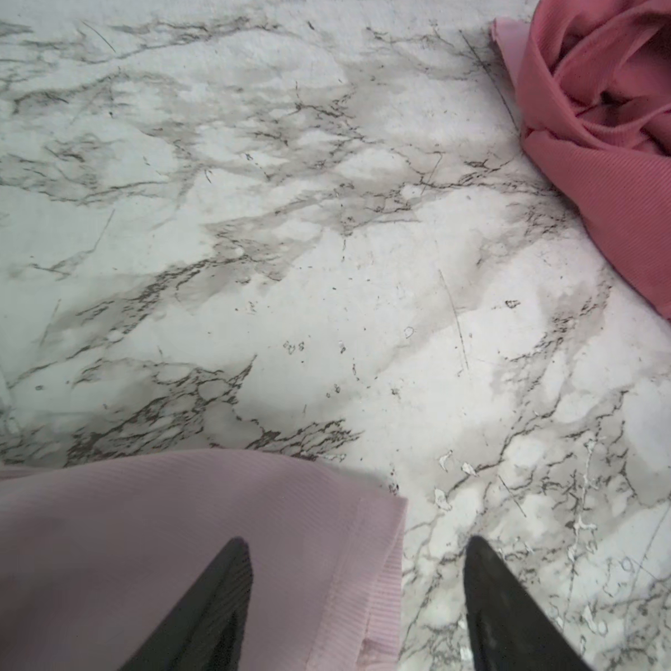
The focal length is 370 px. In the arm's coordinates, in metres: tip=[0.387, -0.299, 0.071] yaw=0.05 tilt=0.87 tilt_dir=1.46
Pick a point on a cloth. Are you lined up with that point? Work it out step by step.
Cloth: at (93, 552)
Spot straight below the gripper: (321, 541)
Gap right in the image ≈ -0.081 m
Gap up in the image ≈ -0.001 m
Image right, in the arm's axes = (cos(yaw), sin(yaw)) = (cos(0.05), sin(0.05)) = (0.999, 0.050)
Image up, in the arm's axes = (-sin(yaw), cos(yaw)) = (-0.050, 0.999)
Move = gap right × image right + gap up × image up = -0.081 × (0.999, 0.050) + (-0.001) × (-0.050, 0.999) = (-0.081, -0.005) m
Goal = tip + move = (0.387, -0.299) + (-0.081, -0.005) = (0.306, -0.304) m
Distance to move = √((-0.081)² + (-0.005)²) = 0.081 m
Lined up (within 0.02 m)? 0.081 ≥ 0.02, so no
